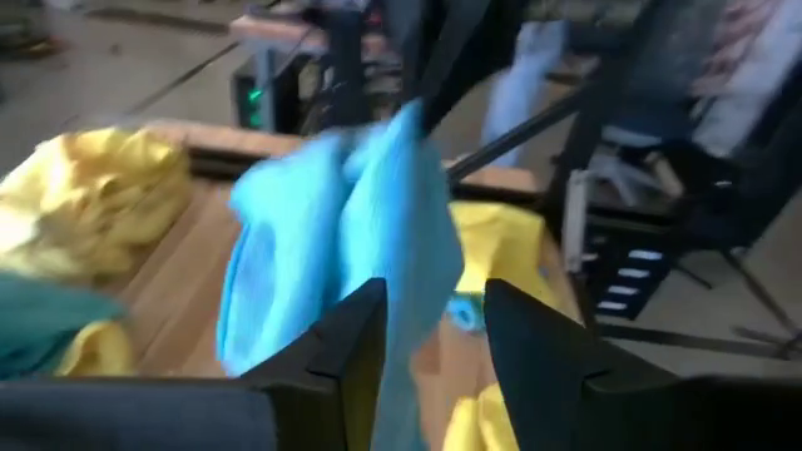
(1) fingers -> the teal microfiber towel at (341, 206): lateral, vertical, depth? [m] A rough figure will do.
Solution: 0.04 to the left, 0.01 up, 0.06 forward
